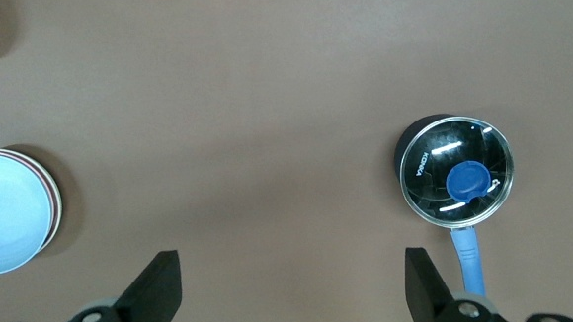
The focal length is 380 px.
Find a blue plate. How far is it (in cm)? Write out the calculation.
Position in the image: (18, 213)
Edges: (26, 166), (26, 262)
Apparent span = 262 − 166 = 96 px
True span ≈ 16.0 cm
Distance = focal length × true span / apparent span = 380 × 16.0 / 96 = 63.3 cm
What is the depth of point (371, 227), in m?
0.677
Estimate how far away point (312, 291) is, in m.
0.695
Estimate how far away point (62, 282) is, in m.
0.702
